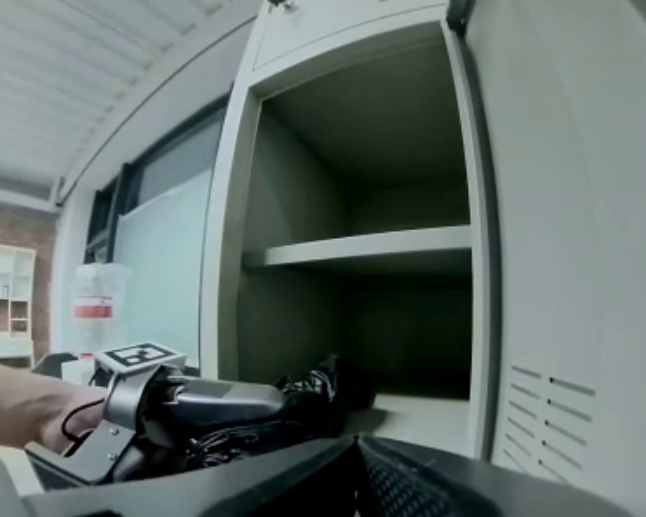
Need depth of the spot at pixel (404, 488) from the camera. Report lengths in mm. It's about 60 mm away.
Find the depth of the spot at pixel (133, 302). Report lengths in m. 1.441 m or so.
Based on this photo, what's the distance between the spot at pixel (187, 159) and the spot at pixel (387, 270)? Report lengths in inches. That's roughly 77.9 in.
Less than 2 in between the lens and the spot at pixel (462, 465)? No.
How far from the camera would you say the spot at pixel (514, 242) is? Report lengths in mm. Looks like 136 mm.
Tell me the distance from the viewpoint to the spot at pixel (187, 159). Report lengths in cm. Maybe 183.1 cm.
